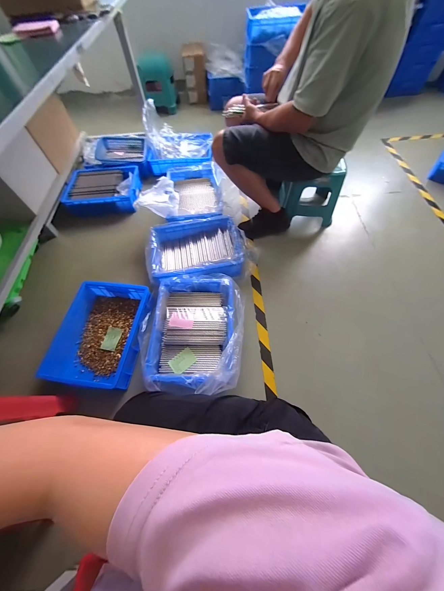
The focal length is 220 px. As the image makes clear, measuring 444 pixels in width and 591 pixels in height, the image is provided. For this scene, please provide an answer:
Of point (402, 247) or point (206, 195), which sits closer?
point (402, 247)

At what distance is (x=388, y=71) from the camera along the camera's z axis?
61.5 centimetres

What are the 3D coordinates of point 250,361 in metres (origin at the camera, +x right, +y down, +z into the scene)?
(0.112, 0.255, 0.845)

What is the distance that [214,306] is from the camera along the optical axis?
91.7cm

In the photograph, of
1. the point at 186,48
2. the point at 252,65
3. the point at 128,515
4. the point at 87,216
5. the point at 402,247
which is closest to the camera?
the point at 128,515

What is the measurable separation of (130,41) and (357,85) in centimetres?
152.5

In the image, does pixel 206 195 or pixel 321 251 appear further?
pixel 206 195

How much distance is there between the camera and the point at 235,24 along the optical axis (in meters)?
1.50

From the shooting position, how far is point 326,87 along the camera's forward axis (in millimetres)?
582

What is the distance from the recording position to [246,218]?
1203mm

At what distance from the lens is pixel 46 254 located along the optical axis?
1.08m

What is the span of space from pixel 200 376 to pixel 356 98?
0.98m

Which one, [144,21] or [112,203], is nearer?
[112,203]

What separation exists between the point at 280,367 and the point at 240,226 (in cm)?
75.4

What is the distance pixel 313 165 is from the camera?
0.85 m

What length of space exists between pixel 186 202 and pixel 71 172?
27.16 inches

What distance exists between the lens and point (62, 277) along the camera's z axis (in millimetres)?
1110

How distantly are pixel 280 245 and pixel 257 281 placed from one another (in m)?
0.30

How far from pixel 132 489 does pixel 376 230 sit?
4.326ft

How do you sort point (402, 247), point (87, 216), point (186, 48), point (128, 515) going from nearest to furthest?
point (128, 515), point (402, 247), point (87, 216), point (186, 48)

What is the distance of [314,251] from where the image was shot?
1108 millimetres

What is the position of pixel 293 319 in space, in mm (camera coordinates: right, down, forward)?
(370, 124, 1126)

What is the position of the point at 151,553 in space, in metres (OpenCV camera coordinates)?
(-0.036, 0.131, 0.111)
